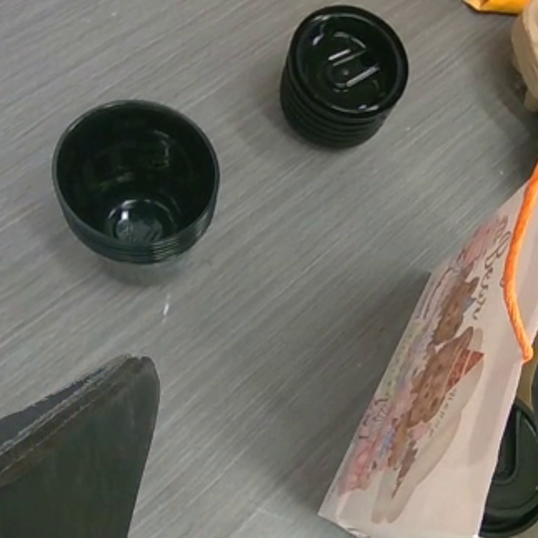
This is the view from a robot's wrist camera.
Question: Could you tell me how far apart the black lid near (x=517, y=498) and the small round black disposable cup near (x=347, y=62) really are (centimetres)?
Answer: About 32.9 cm.

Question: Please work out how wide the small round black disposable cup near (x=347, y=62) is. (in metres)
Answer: The small round black disposable cup near (x=347, y=62): about 0.085 m.

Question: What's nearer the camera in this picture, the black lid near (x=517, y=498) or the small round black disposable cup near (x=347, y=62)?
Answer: Looks like the black lid.

